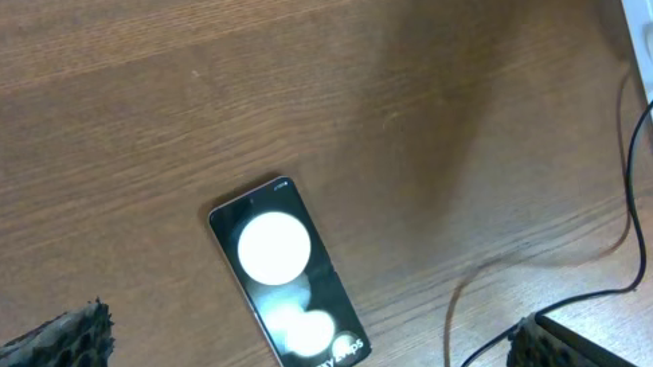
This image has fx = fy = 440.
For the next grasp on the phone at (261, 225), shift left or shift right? Left
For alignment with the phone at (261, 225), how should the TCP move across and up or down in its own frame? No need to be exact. Left 0.04 metres, down 0.10 metres
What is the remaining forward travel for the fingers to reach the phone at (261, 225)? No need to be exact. 0.21 metres
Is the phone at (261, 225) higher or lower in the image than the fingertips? Higher
